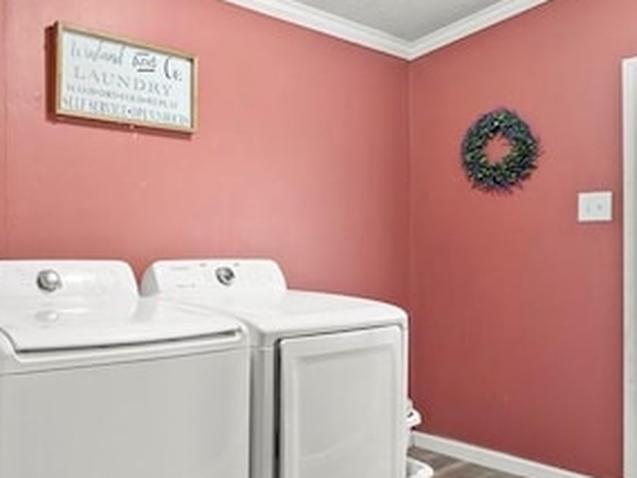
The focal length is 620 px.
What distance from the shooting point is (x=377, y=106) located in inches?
137

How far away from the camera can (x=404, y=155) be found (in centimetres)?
366

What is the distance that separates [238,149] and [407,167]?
1251mm

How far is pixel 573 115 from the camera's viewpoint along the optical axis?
10.3 feet

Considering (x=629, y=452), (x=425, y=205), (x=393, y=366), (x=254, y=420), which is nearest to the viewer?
(x=254, y=420)

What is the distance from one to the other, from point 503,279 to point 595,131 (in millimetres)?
775

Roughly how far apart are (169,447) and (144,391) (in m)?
0.15

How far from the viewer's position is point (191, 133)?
8.23 ft

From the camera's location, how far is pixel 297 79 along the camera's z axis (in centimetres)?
301

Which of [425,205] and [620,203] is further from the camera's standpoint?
[425,205]

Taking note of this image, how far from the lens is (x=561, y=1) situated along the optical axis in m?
3.18

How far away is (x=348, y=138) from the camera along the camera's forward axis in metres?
3.28

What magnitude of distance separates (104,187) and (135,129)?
0.27 meters

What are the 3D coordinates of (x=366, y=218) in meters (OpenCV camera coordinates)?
(0.22, -0.10, 3.39)

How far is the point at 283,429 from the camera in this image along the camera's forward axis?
162 centimetres

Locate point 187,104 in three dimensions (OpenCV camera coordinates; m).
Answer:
(-0.54, -0.54, 2.47)

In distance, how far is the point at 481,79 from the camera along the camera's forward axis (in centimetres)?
340

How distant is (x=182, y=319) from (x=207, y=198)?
45.8 inches

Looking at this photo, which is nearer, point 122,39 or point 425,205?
point 122,39

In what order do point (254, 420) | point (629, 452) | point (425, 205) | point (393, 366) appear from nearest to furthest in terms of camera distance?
point (254, 420)
point (393, 366)
point (629, 452)
point (425, 205)

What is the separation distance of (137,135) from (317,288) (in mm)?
1202

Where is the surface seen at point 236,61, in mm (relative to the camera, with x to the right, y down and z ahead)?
(-372, -772, 2717)

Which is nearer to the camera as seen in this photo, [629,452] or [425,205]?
[629,452]
